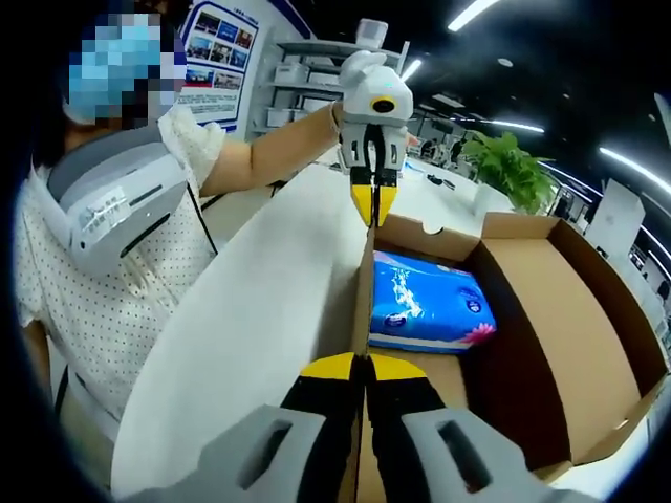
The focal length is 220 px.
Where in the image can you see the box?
[565,334]

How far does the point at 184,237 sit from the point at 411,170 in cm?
82.6

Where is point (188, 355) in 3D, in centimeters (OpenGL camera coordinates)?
(-15.0, -9.1, -14.3)

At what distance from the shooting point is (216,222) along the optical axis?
1591 mm

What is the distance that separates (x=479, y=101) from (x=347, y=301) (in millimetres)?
5257

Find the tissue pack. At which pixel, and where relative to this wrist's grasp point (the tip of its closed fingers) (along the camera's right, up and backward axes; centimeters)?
(426,304), offset (5.4, 1.1, -6.1)

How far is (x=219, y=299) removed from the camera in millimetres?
206

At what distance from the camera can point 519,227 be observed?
0.247 metres

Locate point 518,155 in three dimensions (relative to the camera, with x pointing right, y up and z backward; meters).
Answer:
(0.521, 0.315, -0.498)

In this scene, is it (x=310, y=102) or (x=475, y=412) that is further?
(x=310, y=102)

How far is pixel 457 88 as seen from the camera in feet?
10.685

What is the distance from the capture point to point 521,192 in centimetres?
52.4

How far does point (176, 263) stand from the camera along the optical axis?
0.207 meters

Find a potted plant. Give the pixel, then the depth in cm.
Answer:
[510,168], 51.6 cm

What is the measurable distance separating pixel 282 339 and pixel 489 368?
0.689ft

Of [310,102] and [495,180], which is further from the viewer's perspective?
[310,102]

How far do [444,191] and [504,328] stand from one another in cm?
80.7

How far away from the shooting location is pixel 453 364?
203 millimetres

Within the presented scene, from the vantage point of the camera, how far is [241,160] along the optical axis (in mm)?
336

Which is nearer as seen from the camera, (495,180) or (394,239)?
(394,239)
